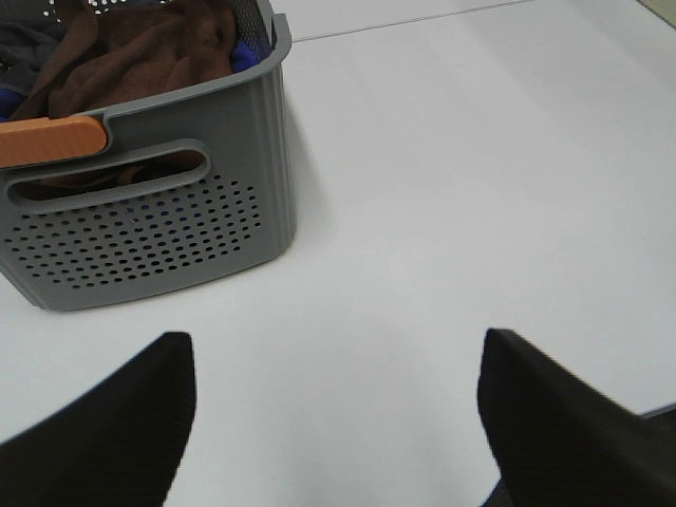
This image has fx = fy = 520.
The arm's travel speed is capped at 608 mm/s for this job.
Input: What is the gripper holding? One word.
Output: Nothing
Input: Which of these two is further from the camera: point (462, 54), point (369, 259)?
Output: Point (462, 54).
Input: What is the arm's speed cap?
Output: 608 mm/s
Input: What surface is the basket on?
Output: It is on a plain, smooth white tabletop.
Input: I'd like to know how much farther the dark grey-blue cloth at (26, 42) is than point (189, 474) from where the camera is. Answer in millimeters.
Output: 183 millimeters.
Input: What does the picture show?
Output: A grey perforated plastic basket with an orange handle grip, filled with brown, blue and dark grey cloth, stands on a white surface with two dark gripper fingers in the foreground.
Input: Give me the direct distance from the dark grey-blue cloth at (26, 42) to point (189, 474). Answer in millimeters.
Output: 450 millimeters.
